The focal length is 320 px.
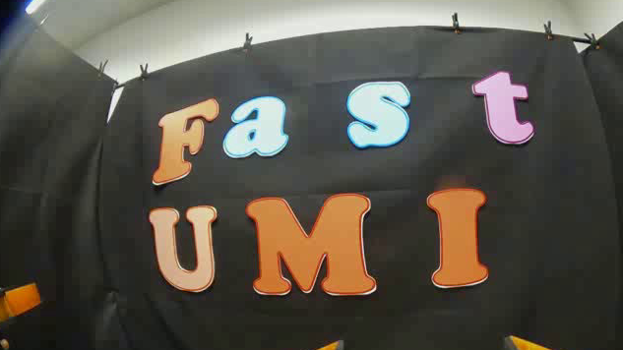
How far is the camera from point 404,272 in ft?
2.440

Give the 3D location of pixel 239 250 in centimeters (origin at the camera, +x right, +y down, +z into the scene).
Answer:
(-21.9, 23.4, 87.7)

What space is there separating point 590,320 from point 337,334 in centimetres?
76.0

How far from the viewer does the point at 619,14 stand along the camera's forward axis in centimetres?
83.4

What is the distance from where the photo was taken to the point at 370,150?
0.852 meters

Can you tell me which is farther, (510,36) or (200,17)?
(200,17)

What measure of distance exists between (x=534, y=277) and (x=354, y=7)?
157.1 centimetres

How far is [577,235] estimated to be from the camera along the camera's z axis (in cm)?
63.3

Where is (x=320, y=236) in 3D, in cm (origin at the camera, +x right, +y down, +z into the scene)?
(2.0, 18.1, 81.5)

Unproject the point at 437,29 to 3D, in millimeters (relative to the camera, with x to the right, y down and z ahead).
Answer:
(392, -599, 944)

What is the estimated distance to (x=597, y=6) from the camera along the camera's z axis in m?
0.990

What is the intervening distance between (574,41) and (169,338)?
1.953m

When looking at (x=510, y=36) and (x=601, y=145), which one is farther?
(x=510, y=36)

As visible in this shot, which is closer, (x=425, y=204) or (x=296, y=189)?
(x=425, y=204)

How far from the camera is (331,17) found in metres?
1.411

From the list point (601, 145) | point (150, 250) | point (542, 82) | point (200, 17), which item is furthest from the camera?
point (200, 17)

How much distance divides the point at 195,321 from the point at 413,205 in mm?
805

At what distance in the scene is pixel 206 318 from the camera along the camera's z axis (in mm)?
867

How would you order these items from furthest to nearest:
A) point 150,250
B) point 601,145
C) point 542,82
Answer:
point 150,250, point 542,82, point 601,145

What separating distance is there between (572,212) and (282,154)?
873 millimetres

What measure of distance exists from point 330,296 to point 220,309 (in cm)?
35.8

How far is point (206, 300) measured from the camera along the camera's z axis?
34.56 inches

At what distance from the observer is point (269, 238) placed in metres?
0.852
